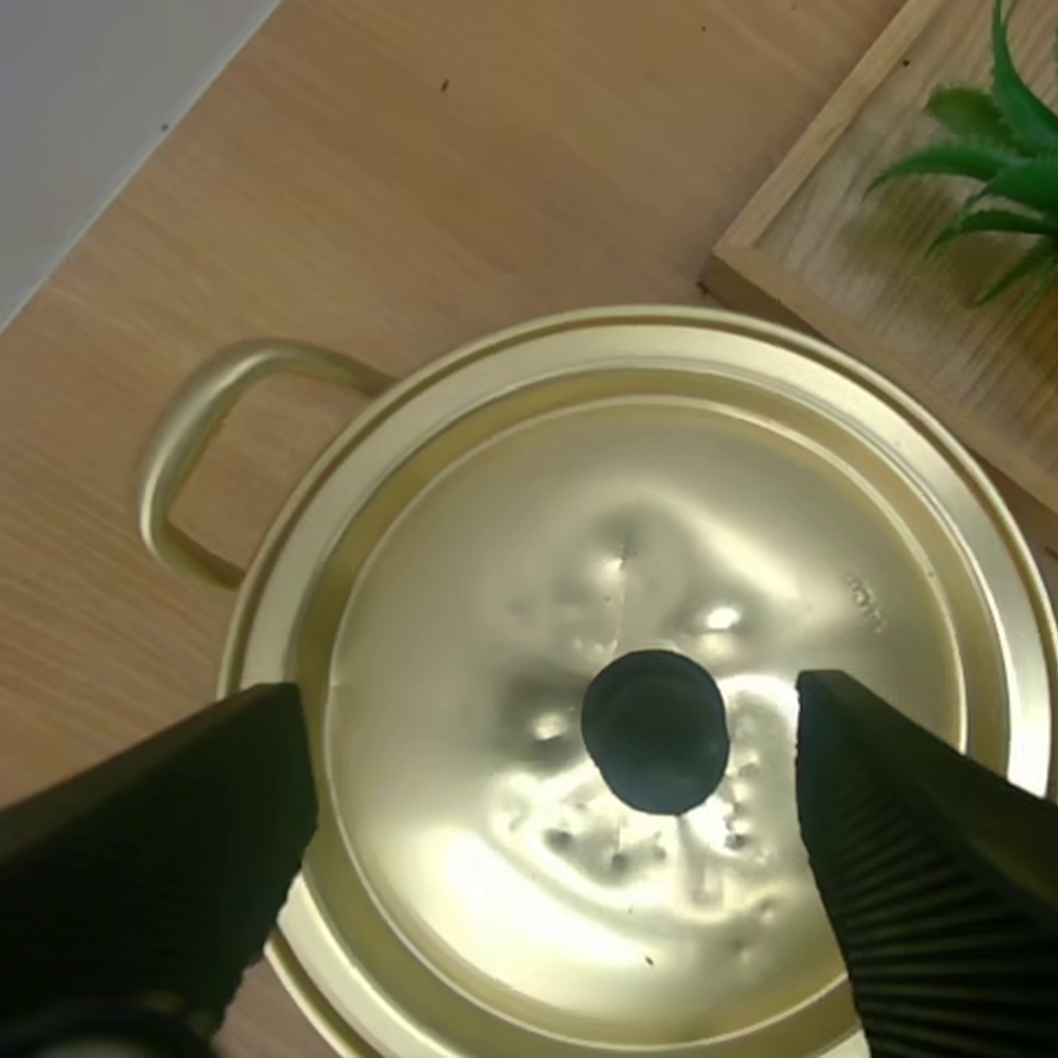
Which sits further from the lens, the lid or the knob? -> Farther: the lid
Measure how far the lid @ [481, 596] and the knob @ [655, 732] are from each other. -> My estimate is 50 millimetres.
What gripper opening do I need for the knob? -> Approximately 24 millimetres.
